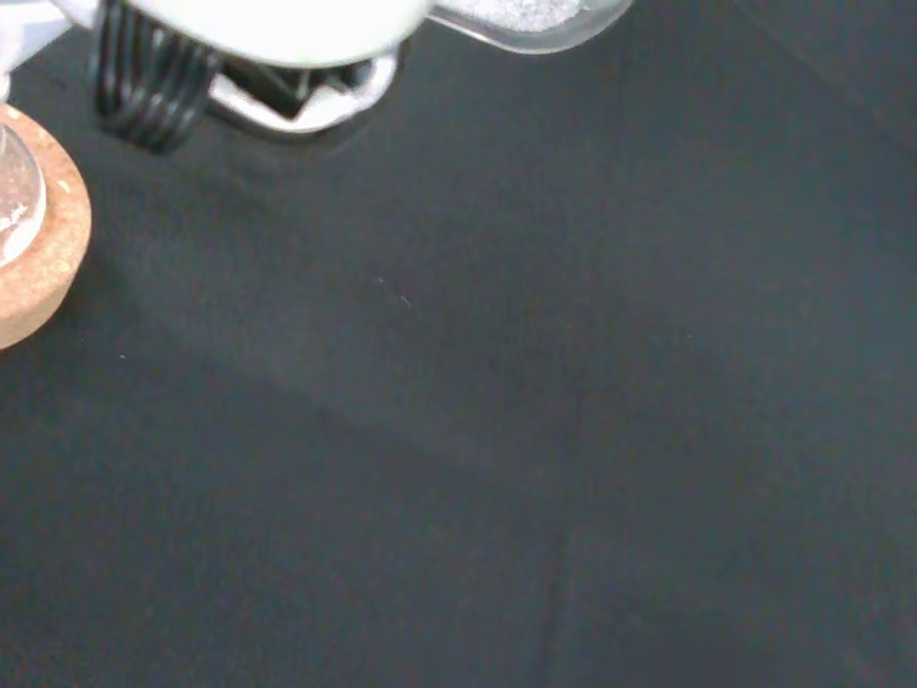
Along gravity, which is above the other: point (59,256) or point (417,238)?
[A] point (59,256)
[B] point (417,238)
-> [A]
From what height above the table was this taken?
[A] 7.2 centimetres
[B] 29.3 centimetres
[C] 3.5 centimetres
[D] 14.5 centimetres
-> [B]
